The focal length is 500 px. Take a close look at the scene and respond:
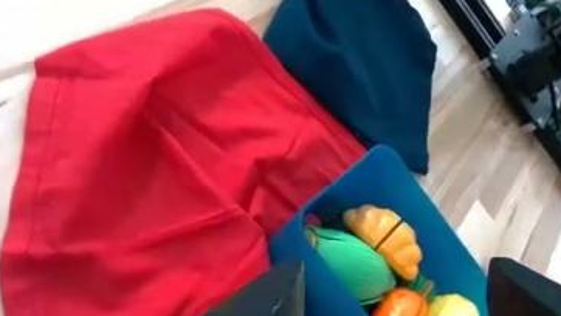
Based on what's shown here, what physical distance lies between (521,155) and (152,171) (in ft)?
1.621

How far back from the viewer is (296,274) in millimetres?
95

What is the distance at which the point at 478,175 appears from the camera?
0.559 meters

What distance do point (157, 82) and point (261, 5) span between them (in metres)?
0.165

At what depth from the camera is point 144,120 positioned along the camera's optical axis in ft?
1.146

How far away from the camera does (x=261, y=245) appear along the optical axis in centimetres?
34.5

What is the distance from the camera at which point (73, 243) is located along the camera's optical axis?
30.3cm

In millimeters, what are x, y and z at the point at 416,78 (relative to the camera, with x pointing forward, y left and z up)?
(561, -154, 91)

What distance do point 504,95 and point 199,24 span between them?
463 millimetres

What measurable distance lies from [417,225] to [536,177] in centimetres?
33.0

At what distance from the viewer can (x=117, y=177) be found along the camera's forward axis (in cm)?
32.9

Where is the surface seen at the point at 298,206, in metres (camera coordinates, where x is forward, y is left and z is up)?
(0.398, -0.015, -0.039)

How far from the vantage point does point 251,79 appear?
1.406 feet

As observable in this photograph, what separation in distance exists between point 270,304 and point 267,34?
0.401m

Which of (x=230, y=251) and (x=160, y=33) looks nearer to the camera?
(x=230, y=251)

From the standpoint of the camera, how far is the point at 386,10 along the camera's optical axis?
57.8 centimetres

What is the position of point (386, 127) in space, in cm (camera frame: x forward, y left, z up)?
(49.0, -10.5, 3.0)

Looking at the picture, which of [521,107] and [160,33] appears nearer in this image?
[160,33]

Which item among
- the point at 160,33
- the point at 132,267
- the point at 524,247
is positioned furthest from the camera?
the point at 524,247

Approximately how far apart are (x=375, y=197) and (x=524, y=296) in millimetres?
329

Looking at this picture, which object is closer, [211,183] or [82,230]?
[82,230]

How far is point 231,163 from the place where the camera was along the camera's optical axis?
0.381 m

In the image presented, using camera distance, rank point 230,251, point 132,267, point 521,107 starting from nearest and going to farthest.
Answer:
point 132,267 < point 230,251 < point 521,107
